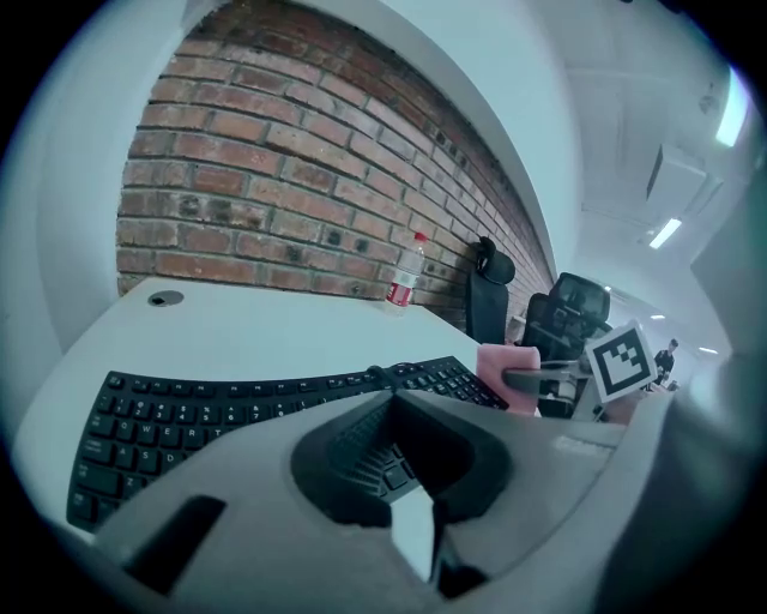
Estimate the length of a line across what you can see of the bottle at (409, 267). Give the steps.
Real span ≈ 21.5 cm
Opposite edges: (393, 313), (421, 234)
Apparent span = √((421 − 393)² + (313 − 234)²) = 84 px
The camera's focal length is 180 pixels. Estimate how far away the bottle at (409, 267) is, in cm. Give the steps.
Distance from the camera = focal length × real span / apparent span = 180 × 21.5 / 84 = 46.1 cm
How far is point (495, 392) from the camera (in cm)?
23.7
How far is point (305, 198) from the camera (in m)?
0.341
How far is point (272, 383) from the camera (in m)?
0.138
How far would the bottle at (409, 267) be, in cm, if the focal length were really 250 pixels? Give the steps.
Distance from the camera = focal length × real span / apparent span = 250 × 21.5 / 84 = 64.0 cm
